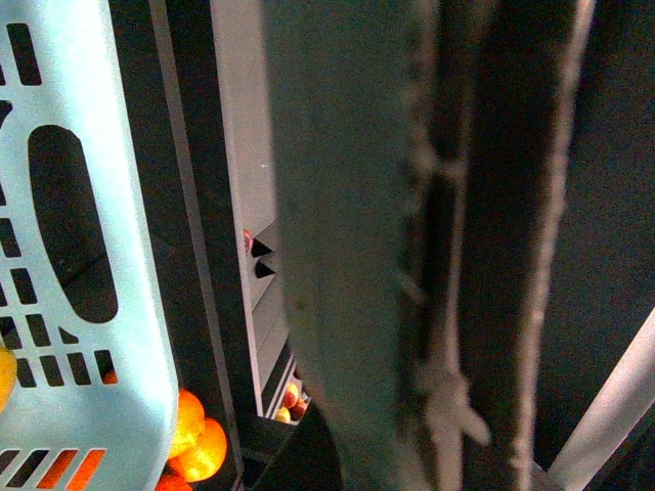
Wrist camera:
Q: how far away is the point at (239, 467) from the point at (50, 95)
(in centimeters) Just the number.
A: 79.4
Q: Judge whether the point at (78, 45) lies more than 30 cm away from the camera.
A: No.
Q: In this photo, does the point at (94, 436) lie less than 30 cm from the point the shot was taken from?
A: Yes.
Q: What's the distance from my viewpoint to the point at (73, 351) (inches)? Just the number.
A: 9.0
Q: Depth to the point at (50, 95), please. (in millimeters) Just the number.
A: 178
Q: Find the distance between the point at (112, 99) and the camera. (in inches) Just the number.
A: 6.9
